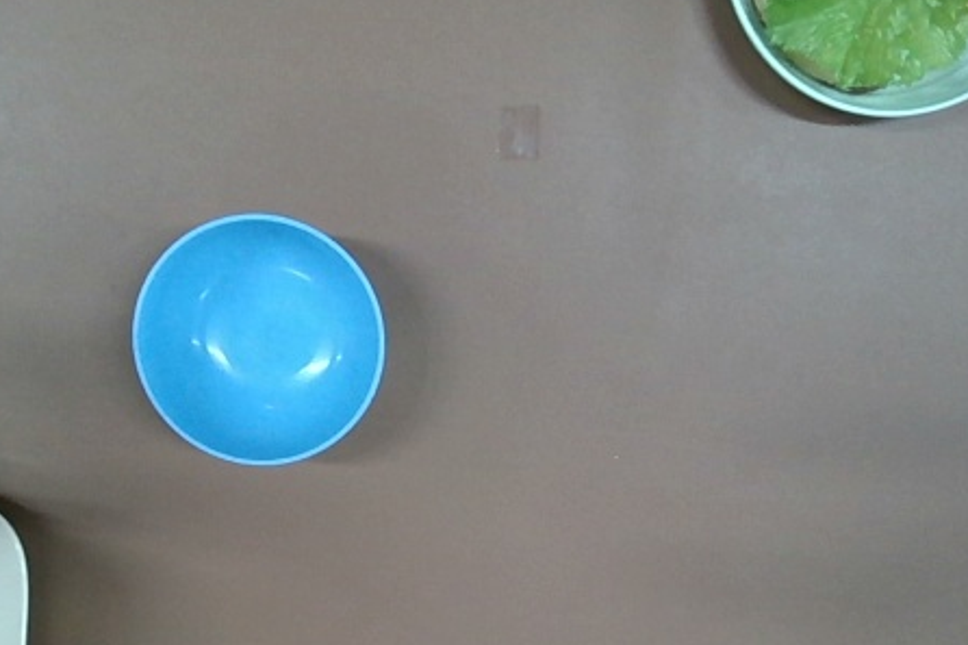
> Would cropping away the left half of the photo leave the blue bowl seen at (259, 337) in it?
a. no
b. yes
a. no
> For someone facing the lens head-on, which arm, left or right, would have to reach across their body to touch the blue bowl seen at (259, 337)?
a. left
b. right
a. left
